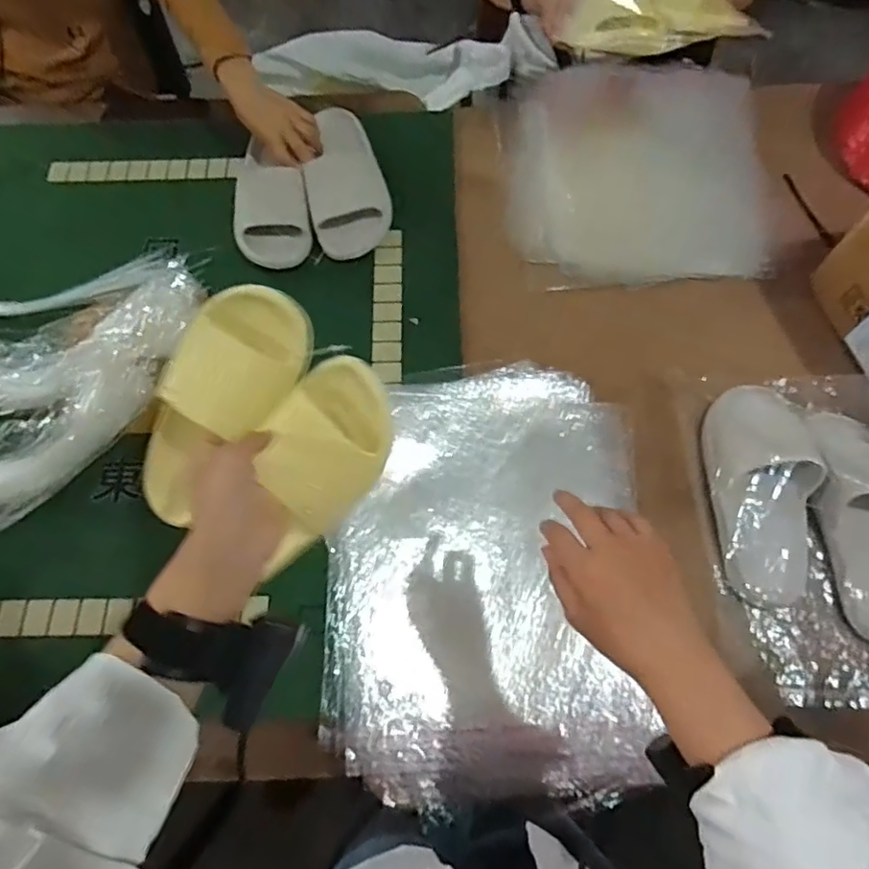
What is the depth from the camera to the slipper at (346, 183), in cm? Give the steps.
Edges: (318, 112), (366, 255)
True size across the line of sight ≈ 22.0 cm
Size in pixels = √((366 − 318)² + (255 − 112)²) = 151 px
Focal length ≈ 580 px
Distance = focal length × true size / size in pixels = 580 × 22.0 / 151 = 84.5 cm
